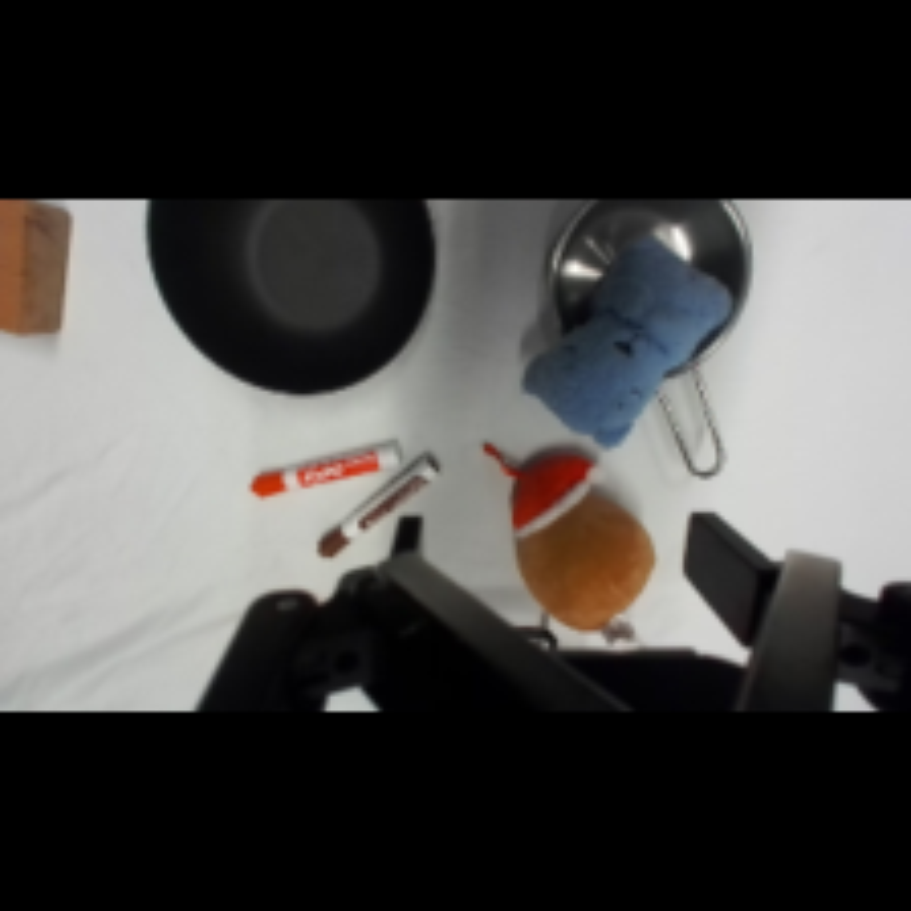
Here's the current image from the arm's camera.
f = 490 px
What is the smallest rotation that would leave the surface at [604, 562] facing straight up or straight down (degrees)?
20°
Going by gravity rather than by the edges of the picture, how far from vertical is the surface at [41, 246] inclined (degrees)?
2°
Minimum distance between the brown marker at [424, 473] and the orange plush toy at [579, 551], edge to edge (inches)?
1.7 in
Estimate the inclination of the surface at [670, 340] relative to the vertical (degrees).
77°
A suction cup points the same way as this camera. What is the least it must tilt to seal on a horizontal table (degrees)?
16°
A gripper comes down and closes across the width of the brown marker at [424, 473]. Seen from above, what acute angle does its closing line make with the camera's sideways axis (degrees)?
55°
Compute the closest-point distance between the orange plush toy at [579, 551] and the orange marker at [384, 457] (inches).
2.8 in
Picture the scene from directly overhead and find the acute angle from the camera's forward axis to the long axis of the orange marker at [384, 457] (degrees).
80°
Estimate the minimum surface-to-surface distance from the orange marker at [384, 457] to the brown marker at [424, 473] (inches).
0.4 in
